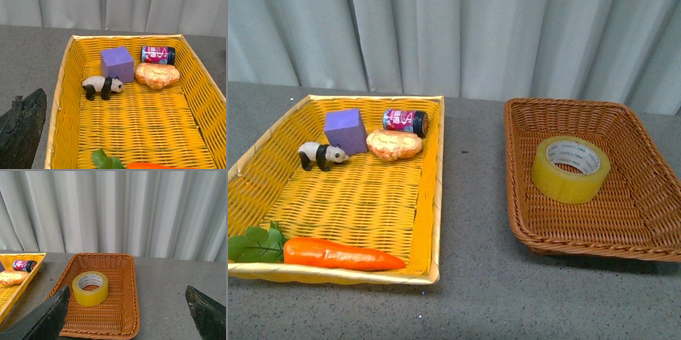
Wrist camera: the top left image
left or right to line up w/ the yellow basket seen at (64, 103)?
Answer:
Left!
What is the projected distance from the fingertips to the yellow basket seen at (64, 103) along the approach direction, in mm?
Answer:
Around 220 millimetres forward.
